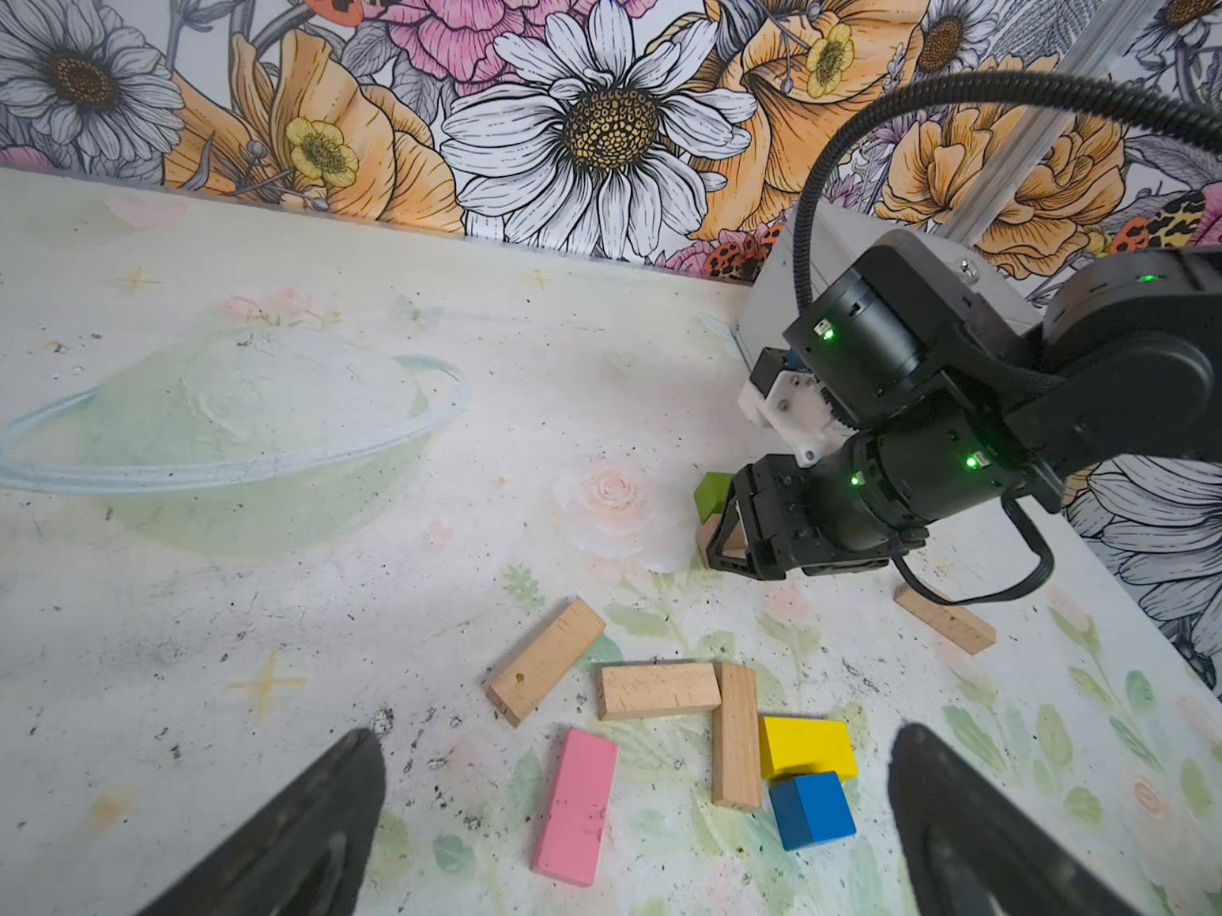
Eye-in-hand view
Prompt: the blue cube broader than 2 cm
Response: Yes

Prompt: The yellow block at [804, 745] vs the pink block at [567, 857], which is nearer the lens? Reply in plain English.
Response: When the yellow block at [804, 745] and the pink block at [567, 857] are compared by distance to the camera, the closer is the pink block.

